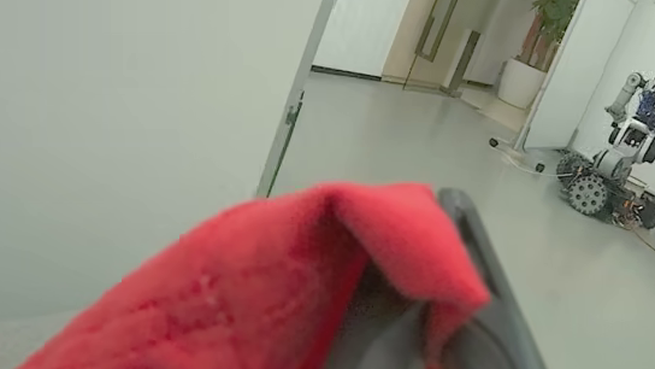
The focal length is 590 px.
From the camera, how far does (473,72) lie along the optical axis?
4.388m

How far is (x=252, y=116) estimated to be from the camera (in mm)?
924

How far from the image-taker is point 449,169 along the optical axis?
275.7 cm

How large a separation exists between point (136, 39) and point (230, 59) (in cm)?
14.0

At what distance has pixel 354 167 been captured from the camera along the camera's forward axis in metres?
2.375

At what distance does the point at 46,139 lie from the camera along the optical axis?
2.430 ft

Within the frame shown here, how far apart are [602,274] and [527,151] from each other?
4.731ft

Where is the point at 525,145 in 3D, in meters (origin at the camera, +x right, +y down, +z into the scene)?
(1.205, -0.240, 3.441)

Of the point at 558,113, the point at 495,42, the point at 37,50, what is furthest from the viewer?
the point at 495,42

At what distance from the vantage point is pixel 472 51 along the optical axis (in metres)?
4.224

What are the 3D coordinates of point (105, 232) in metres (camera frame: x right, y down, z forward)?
(-0.302, 0.065, 0.853)

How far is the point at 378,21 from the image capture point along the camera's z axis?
11.433 ft

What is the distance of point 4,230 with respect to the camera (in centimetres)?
76.0

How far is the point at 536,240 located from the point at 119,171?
72.19 inches

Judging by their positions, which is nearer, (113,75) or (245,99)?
(113,75)

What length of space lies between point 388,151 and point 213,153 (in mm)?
1870

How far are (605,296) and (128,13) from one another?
1849 millimetres

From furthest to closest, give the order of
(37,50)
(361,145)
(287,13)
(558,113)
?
(558,113) → (361,145) → (287,13) → (37,50)

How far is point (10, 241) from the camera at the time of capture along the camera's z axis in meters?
0.771

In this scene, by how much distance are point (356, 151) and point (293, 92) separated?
5.366ft

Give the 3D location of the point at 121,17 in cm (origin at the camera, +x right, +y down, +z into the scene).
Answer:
(-24.2, -19.9, 72.9)

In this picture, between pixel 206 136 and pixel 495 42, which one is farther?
pixel 495 42

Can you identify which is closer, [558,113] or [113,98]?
[113,98]
